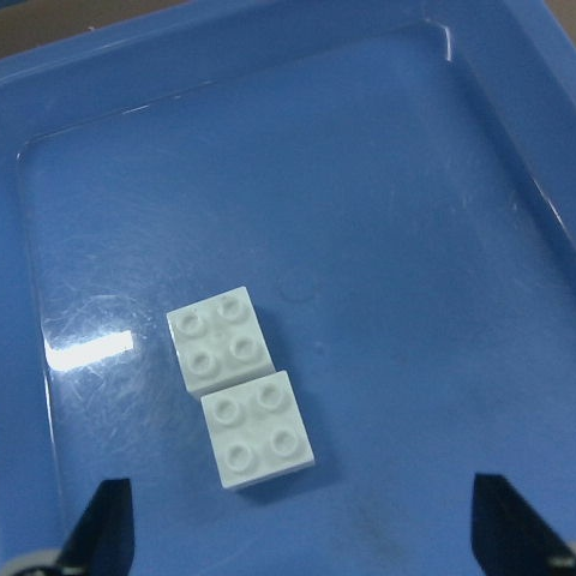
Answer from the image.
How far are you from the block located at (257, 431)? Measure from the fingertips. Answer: That's about 3.3cm.
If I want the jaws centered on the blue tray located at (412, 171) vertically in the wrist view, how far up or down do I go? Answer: Should be 9.9cm up.
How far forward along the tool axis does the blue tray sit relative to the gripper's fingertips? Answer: It's 9.3cm.
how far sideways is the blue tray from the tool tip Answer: About 5.5cm right.
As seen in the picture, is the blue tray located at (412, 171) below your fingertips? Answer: No.
